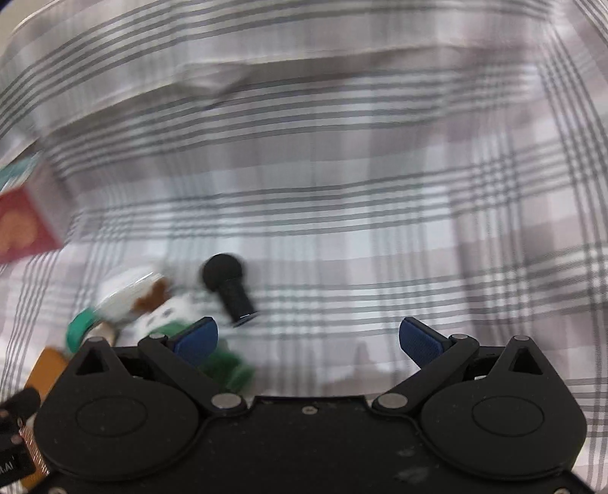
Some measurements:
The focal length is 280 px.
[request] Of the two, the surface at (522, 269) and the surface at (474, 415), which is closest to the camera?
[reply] the surface at (474, 415)
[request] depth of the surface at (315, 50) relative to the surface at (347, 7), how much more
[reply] approximately 24 millimetres
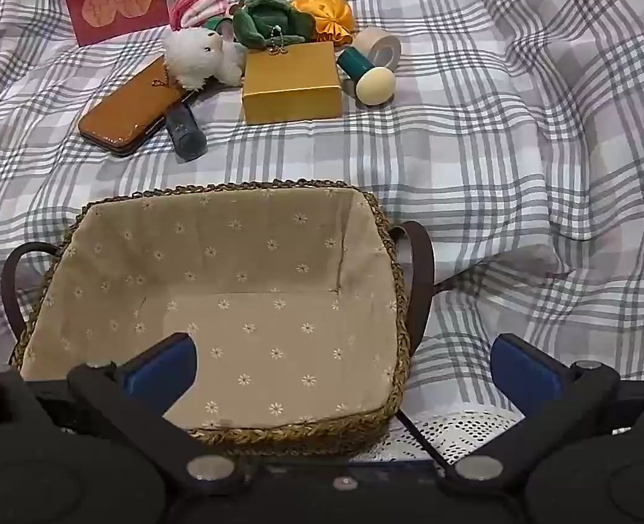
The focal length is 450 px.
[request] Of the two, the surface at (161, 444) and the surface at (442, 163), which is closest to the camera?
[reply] the surface at (161, 444)
